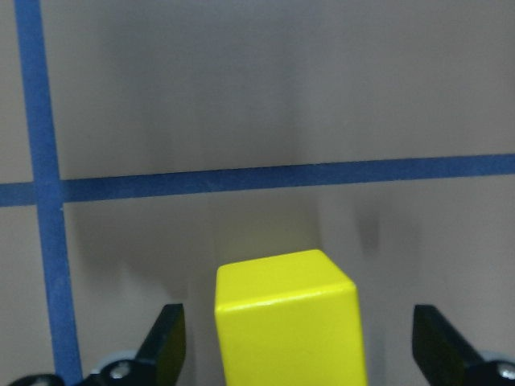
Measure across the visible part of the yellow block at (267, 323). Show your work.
True size ≈ 5.1 cm
Edges: (216, 329), (360, 315)
Size in the image = √((360 − 216)² + (329 − 315)²) = 145 px
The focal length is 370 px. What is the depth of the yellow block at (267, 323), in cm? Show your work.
Distance from the camera = focal length × true size / size in the image = 370 × 5.1 / 145 = 13.0 cm
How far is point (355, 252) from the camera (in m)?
0.181
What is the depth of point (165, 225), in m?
0.170
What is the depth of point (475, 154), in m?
0.182
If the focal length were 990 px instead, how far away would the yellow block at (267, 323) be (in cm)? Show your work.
Distance from the camera = focal length × true size / size in the image = 990 × 5.1 / 145 = 34.8 cm
